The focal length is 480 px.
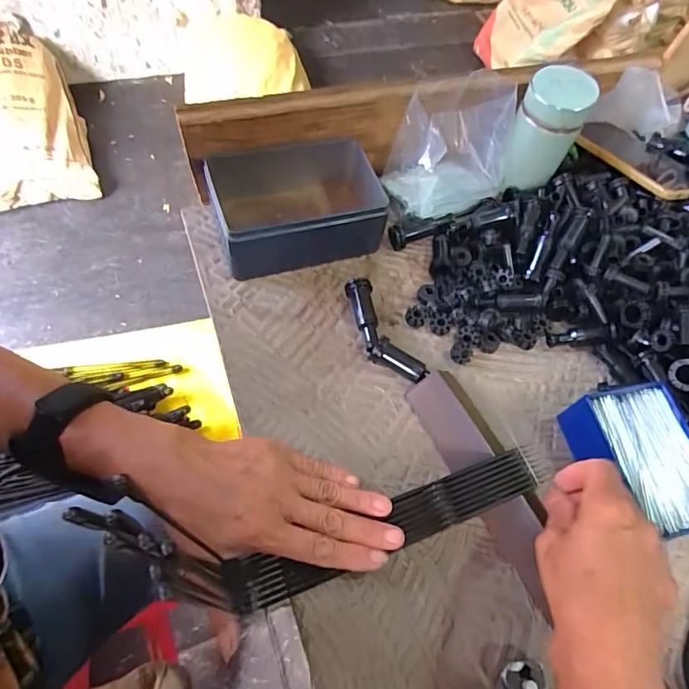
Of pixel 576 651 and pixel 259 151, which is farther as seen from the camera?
pixel 259 151

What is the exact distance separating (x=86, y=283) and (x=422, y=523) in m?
1.24

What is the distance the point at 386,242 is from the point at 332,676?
0.36 metres

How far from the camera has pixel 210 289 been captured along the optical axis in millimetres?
425

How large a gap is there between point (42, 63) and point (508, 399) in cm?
167.7

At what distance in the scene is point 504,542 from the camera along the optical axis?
1.146 feet

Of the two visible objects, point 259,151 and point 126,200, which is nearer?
point 259,151

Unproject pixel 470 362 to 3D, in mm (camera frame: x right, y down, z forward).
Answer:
(112, 16, 423)

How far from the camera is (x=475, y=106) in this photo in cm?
47.2

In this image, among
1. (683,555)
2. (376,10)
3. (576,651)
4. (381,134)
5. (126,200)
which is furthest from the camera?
(376,10)

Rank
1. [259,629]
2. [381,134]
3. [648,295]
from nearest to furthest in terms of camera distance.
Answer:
1. [648,295]
2. [381,134]
3. [259,629]

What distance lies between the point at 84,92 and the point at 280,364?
5.326 ft

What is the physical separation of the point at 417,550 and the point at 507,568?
0.07 meters

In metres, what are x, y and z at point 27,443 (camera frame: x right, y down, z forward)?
(-0.207, 0.065, 0.323)

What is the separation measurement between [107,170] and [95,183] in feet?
0.39

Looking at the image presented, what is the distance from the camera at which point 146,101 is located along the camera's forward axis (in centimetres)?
161.3

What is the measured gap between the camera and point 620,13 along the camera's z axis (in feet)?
5.42

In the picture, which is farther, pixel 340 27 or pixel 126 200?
pixel 340 27

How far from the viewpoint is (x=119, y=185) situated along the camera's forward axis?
1437mm

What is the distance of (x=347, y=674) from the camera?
30.3 cm

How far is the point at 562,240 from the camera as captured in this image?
1.507ft

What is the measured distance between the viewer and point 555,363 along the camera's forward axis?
1.431 feet

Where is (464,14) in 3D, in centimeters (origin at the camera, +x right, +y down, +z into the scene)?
(54.6, -149.2, 212.2)
